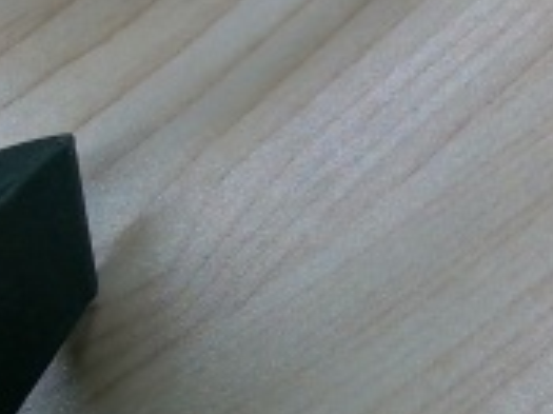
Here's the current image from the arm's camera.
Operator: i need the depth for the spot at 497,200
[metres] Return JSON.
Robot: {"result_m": 0.095}
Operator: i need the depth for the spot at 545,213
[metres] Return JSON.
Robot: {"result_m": 0.094}
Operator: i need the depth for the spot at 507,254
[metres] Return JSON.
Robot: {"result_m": 0.093}
